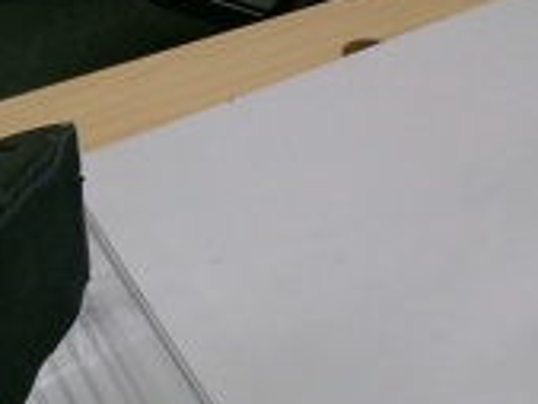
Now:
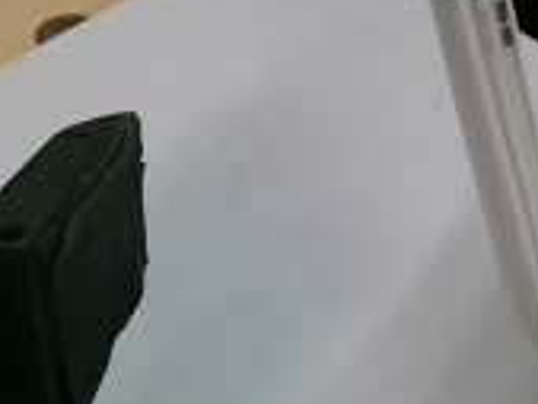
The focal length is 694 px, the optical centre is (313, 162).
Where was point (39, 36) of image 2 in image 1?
[345, 51]
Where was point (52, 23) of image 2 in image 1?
[353, 43]
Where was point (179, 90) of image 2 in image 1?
[468, 100]
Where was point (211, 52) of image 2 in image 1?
[495, 75]
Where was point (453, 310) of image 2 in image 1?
out of view
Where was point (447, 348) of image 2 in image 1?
out of view
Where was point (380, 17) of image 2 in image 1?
out of view
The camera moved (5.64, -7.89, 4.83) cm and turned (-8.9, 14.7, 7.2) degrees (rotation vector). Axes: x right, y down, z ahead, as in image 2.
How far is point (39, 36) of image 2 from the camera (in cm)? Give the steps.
In image 1: (345, 51)
Lens distortion: small
Corrected for the turn = (345, 51) rotated by (8.9, -14.7, -7.2) degrees = (140, -60)
Disparity in x = 140 - 39 = 101 px
Pixels from centre = 140 - 313 = -173 px
Depth = (focal length · move right - pixels from centre · move ahead) / disparity = (694 · 5.64 - (-173) · 4.83) / 101 = (3914.16 - (-835.59)) / 101 = 4749.75 / 101 = 47.0 cm
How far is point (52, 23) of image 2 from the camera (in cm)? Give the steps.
In image 1: (353, 43)
Lens distortion: small
Corrected for the turn = (353, 43) rotated by (8.9, -14.7, -7.2) degrees = (148, -69)
Disparity in x = 148 - 52 = 96 px
Pixels from centre = 148 - 313 = -165 px
Depth = (focal length · move right - pixels from centre · move ahead) / disparity = (694 · 5.64 - (-165) · 4.83) / 96 = (3914.16 - (-796.95)) / 96 = 4711.11 / 96 = 49.1 cm
